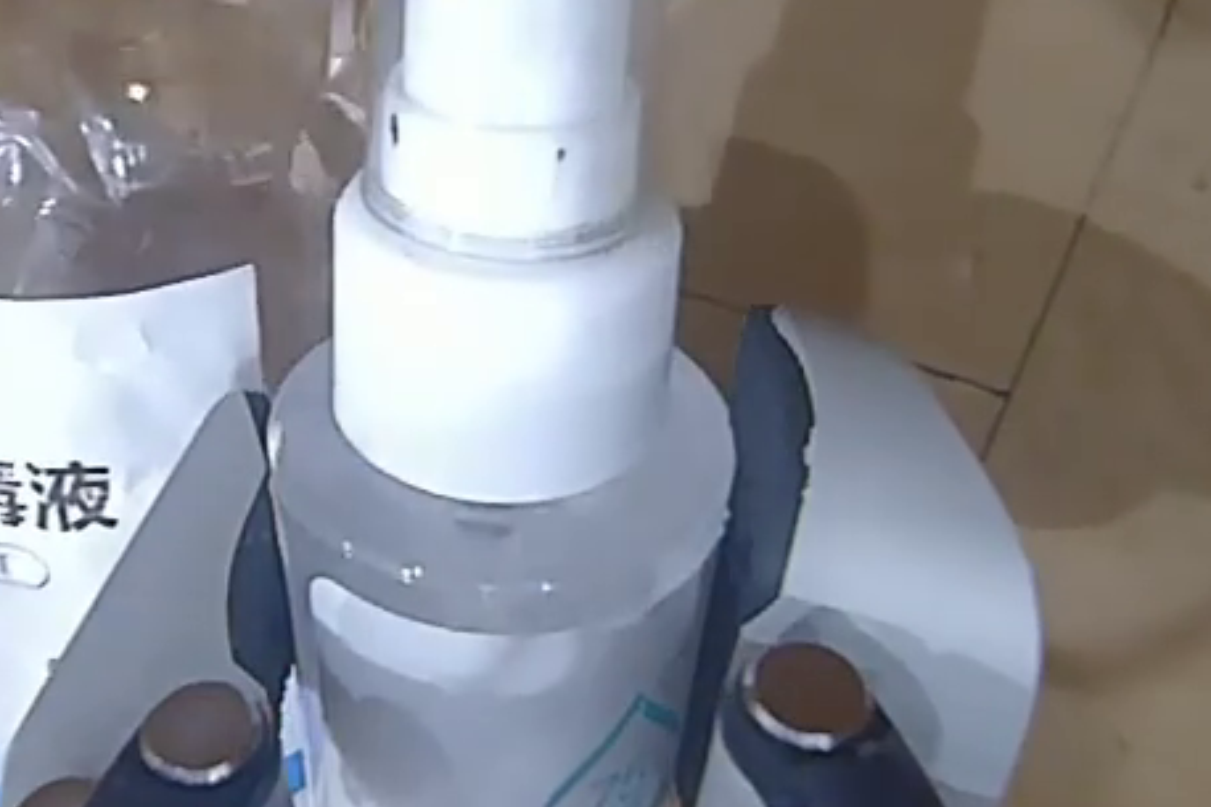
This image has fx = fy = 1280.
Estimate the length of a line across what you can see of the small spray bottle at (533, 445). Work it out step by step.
True size ≈ 3.6 cm
Endpoints: (273, 445), (731, 445)
Size in pixels = 731 − 273 = 458 px
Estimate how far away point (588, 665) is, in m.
0.09
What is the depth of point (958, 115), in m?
0.13
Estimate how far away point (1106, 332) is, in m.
0.13
